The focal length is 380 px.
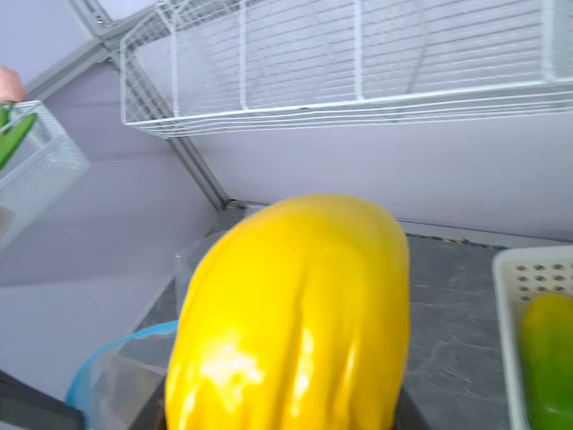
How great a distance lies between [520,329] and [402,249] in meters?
0.400

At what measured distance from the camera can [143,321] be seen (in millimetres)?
698

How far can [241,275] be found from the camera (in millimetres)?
76

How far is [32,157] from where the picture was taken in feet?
1.474

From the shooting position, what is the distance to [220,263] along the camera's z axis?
8.0cm

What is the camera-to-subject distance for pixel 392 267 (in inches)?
3.19

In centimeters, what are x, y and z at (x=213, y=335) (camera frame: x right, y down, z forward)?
(-1.4, 2.1, 7.3)

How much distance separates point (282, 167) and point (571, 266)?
1.412 feet

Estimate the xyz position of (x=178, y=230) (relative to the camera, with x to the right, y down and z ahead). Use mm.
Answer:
(-237, 29, 820)

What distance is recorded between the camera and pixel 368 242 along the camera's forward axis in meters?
0.081

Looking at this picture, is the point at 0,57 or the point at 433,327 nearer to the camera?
the point at 433,327

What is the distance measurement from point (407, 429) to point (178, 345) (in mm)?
49

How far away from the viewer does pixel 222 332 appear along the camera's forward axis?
73 millimetres

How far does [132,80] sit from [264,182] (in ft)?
1.026

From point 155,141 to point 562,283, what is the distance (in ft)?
2.274

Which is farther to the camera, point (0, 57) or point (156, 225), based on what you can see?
point (156, 225)

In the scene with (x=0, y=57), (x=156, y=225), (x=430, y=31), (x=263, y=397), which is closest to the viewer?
(x=263, y=397)

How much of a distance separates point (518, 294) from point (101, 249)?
0.652 metres

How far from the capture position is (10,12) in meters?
0.559

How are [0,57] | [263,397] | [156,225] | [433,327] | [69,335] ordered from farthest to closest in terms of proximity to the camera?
[156,225], [69,335], [0,57], [433,327], [263,397]

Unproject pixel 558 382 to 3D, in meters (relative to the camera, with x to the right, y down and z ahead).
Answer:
(0.225, 0.128, 0.333)

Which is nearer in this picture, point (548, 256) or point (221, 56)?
point (548, 256)

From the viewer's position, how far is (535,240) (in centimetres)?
47.9
